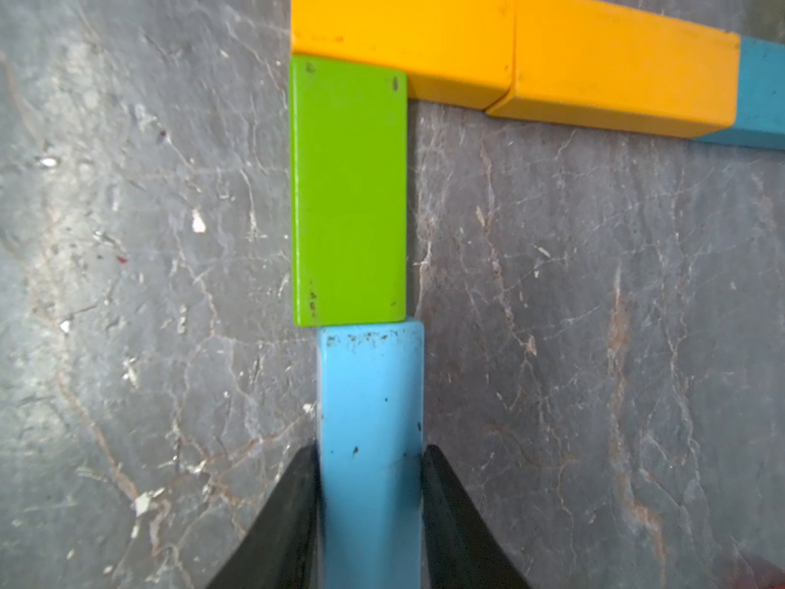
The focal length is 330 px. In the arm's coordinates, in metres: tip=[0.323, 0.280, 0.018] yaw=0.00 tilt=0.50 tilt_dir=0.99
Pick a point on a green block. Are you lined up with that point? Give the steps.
Green block: pixel (346, 99)
Spot straight below the gripper: (371, 473)
Gap right in the image ~ -0.009 m
Gap up in the image ~ 0.094 m
Image right, in the arm's axes = (cos(yaw), sin(yaw)) = (cos(0.00), sin(0.00)) = (1.000, 0.000)
Image up, in the arm's axes = (-sin(yaw), cos(yaw)) = (0.000, 1.000)
Move = gap right * image right + gap up * image up = -0.009 * (1.000, 0.000) + 0.094 * (0.000, 1.000) = (-0.009, 0.094) m
Target = tip + move = (0.323, 0.280) + (-0.009, 0.094) = (0.314, 0.374) m
Length of the move = sqrt((-0.009)**2 + 0.094**2) = 0.094 m
Lined up (within 0.02 m)? 0.094 >= 0.02, so no
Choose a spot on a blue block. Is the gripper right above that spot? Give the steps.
Blue block: pixel (369, 357)
Spot straight below the gripper: (371, 473)
Gap right in the image ~ -0.004 m
Gap up in the image ~ 0.034 m
Image right, in the arm's axes = (cos(yaw), sin(yaw)) = (cos(0.00), sin(0.00)) = (1.000, 0.000)
Image up, in the arm's axes = (-sin(yaw), cos(yaw)) = (0.000, 1.000)
Move = gap right * image right + gap up * image up = -0.004 * (1.000, 0.000) + 0.034 * (0.000, 1.000) = (-0.004, 0.034) m
Target = tip + move = (0.323, 0.280) + (-0.004, 0.034) = (0.319, 0.314) m
Length of the move = sqrt((-0.004)**2 + 0.034**2) = 0.034 m
Lined up (within 0.02 m)? 0.034 >= 0.02, so no
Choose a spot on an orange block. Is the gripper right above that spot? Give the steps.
Orange block: pixel (447, 41)
Spot straight below the gripper: (371, 473)
Gap right in the image ~ 0.018 m
Gap up in the image ~ 0.112 m
Image right, in the arm's axes = (cos(yaw), sin(yaw)) = (cos(0.00), sin(0.00)) = (1.000, 0.000)
Image up, in the arm's axes = (-sin(yaw), cos(yaw)) = (0.000, 1.000)
Move = gap right * image right + gap up * image up = 0.018 * (1.000, 0.000) + 0.112 * (0.000, 1.000) = (0.018, 0.112) m
Target = tip + move = (0.323, 0.280) + (0.018, 0.112) = (0.341, 0.392) m
Length of the move = sqrt(0.018**2 + 0.112**2) = 0.113 m
Lined up (within 0.02 m)? 0.113 >= 0.02, so no
